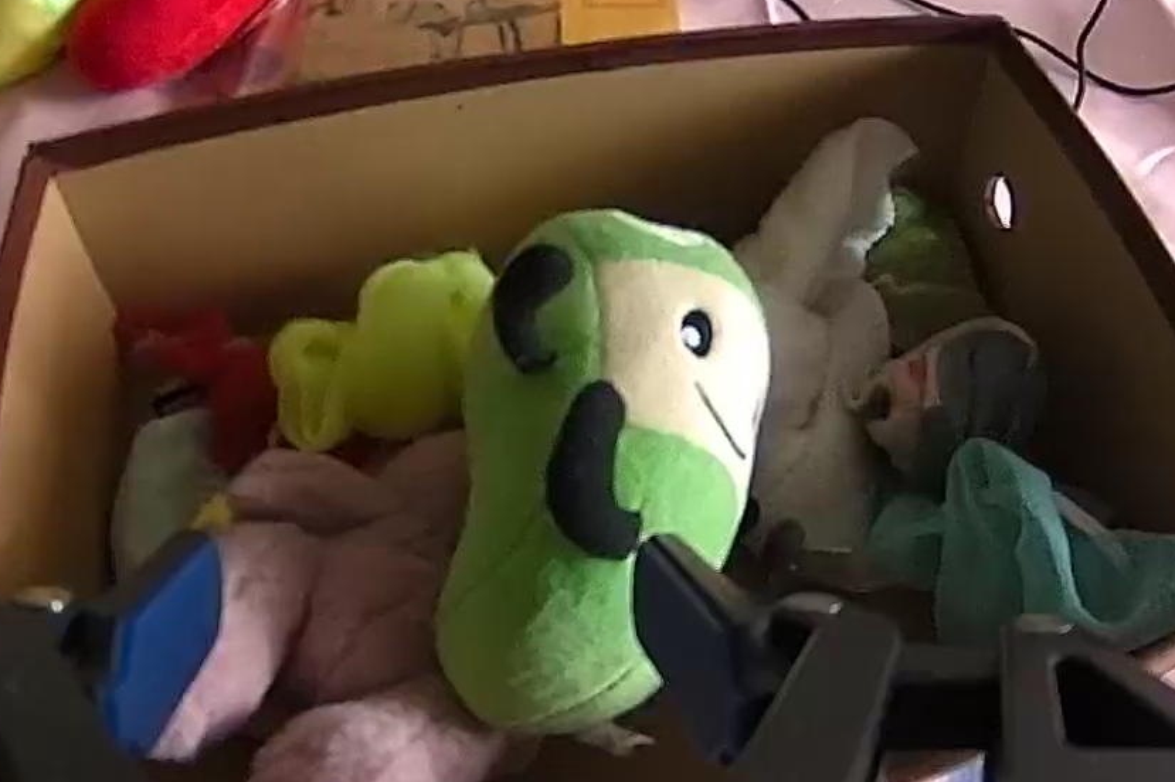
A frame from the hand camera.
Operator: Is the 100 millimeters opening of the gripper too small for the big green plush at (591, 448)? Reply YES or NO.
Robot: NO
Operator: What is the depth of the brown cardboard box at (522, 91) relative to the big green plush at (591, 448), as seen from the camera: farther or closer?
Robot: farther
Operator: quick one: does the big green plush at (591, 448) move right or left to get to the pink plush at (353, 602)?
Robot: left
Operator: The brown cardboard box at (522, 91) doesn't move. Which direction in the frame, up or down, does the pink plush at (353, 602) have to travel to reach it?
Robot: up
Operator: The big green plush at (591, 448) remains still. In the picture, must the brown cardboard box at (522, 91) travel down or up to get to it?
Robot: down
